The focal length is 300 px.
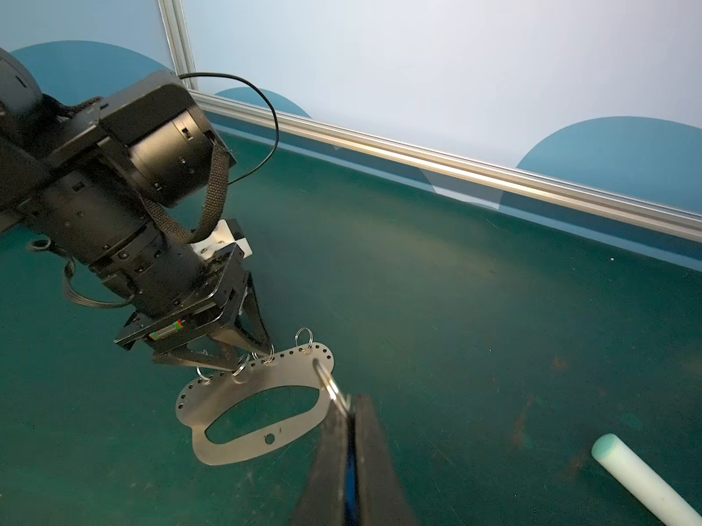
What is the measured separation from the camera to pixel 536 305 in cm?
39.5

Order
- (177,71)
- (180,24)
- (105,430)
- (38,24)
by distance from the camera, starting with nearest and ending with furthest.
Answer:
(105,430)
(38,24)
(180,24)
(177,71)

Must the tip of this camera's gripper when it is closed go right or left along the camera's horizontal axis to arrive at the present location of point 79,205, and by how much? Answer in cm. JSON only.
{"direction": "left", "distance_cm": 15.1}

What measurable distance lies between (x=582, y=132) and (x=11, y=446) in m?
0.743

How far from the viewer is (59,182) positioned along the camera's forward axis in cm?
15.3

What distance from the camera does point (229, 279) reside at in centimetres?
23.0

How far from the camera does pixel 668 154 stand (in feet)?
1.381

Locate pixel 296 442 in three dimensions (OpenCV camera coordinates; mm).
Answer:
(-47, 144, 266)

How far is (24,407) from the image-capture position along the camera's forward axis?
10.66 inches

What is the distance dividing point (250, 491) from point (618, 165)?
61.6cm

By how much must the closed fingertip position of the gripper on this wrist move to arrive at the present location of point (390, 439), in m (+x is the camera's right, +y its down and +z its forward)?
(0.037, 0.102, 0.176)

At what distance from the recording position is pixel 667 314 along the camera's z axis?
398mm

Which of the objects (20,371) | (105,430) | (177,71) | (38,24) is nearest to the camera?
(105,430)

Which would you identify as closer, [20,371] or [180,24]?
[20,371]

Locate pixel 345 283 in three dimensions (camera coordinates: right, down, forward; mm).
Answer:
(-7, 24, 403)

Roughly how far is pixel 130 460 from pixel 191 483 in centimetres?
5.6

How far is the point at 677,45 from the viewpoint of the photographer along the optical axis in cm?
35.9

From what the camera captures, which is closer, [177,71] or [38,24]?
[38,24]

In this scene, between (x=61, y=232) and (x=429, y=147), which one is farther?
(x=429, y=147)

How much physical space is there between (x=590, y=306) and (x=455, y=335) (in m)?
0.202

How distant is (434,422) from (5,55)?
366 millimetres

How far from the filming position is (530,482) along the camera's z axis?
0.258 meters

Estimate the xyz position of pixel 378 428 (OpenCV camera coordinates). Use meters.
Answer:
(0.007, 0.040, 0.081)

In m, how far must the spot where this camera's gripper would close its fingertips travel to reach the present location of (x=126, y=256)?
0.172

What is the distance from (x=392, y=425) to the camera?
28.2 centimetres

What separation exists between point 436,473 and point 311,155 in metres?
0.603

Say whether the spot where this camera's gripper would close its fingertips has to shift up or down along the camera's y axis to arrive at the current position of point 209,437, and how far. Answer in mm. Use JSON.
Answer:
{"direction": "down", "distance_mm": 97}
